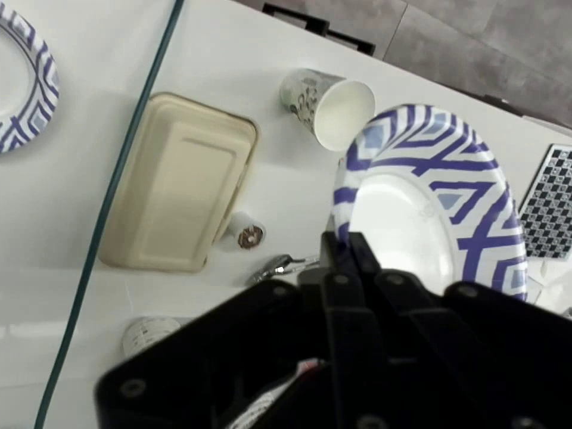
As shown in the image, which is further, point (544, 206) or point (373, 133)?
point (544, 206)

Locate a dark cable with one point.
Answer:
(127, 151)

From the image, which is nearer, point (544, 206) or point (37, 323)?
point (37, 323)

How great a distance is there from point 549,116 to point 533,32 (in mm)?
561

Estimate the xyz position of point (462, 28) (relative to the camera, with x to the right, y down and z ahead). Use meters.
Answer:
(0.707, -0.749, 1.807)

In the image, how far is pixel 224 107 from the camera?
564mm

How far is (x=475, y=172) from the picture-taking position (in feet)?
0.742

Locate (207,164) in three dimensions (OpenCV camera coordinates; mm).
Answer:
(-93, -60, 512)

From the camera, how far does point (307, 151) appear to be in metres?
0.665

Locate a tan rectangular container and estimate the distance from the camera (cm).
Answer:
(183,187), 51.2 cm

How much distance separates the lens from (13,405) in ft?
2.047

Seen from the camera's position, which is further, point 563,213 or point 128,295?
point 563,213

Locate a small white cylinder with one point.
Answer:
(239,225)

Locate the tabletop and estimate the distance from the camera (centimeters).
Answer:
(26, 209), 50.6 centimeters

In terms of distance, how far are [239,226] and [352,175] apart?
18.47 inches

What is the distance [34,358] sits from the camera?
62.6cm

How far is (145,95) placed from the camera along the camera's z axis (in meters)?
0.455

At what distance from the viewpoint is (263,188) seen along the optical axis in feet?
2.172

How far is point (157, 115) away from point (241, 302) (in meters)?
0.402

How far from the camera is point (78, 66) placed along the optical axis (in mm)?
458

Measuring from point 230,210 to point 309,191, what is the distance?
0.560 ft

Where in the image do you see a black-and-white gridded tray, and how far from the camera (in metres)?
(568, 203), 1.067 metres

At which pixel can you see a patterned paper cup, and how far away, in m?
[323, 107], 0.505 m
